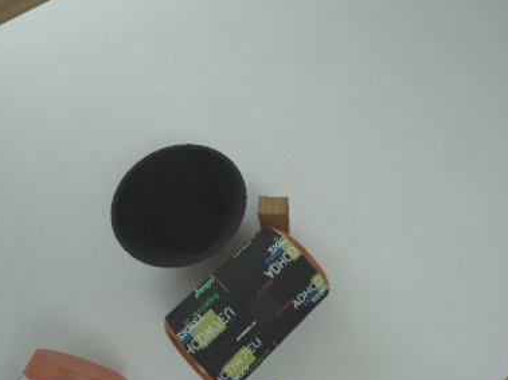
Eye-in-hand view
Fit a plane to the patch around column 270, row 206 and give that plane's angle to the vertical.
89°
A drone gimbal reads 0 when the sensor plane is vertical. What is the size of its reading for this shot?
61°
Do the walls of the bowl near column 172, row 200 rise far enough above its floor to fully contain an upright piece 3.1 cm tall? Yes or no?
Yes
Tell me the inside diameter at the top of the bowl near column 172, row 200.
10.5 cm
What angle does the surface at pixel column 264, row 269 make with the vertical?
85°
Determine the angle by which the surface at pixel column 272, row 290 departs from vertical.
71°
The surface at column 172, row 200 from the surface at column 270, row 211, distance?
11.6 cm
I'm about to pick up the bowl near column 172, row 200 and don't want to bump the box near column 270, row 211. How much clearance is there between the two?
1.0 cm
